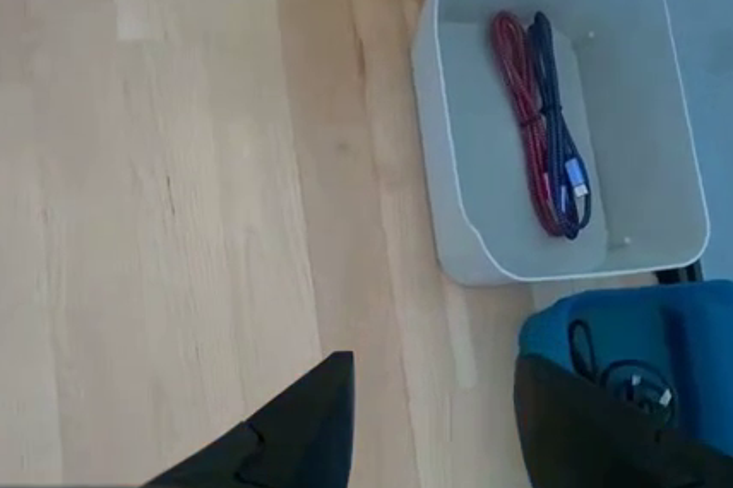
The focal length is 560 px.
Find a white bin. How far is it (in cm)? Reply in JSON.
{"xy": [648, 232], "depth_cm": 34.3}
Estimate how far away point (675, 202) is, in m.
0.322
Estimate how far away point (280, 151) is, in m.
0.334
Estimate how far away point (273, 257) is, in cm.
32.4
